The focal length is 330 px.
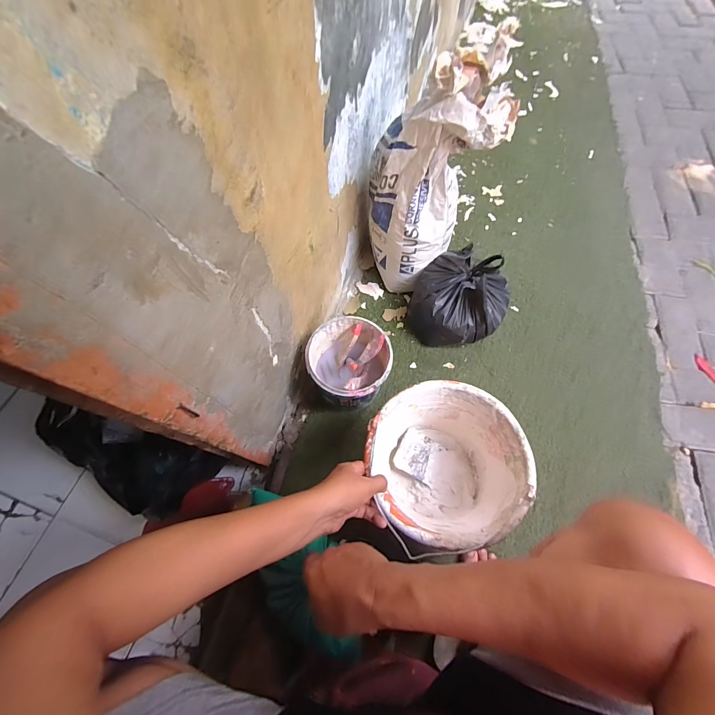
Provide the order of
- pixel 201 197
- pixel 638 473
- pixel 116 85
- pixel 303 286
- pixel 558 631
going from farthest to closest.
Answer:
pixel 638 473, pixel 303 286, pixel 201 197, pixel 558 631, pixel 116 85

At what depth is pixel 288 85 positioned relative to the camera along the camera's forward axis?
1.252ft

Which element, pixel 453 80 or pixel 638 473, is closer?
pixel 453 80

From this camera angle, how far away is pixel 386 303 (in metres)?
0.881

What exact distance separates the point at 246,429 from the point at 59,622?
12.66 inches

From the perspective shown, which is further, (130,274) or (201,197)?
(201,197)

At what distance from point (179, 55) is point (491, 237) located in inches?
36.13

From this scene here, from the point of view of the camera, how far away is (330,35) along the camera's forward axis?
17.21 inches

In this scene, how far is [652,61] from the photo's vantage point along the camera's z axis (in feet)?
4.740

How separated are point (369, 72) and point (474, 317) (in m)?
0.514

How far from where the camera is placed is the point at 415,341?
0.836 meters

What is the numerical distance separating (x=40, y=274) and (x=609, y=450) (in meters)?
0.957

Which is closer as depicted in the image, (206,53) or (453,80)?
(206,53)

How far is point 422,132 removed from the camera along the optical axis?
0.549 m

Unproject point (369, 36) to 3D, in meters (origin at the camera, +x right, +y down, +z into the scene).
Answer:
(0.020, -0.535, 0.549)

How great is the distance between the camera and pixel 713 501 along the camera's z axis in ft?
2.368

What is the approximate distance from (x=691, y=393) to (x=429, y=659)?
0.864 meters

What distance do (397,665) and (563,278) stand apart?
97.6cm

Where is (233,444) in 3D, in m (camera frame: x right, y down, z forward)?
(-0.200, 0.140, 0.531)

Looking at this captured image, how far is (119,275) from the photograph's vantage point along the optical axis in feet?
0.799

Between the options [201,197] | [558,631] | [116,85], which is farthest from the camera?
[201,197]

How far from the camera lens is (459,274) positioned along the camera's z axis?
0.735 meters

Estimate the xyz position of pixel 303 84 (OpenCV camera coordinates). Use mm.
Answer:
(-67, -341, 411)
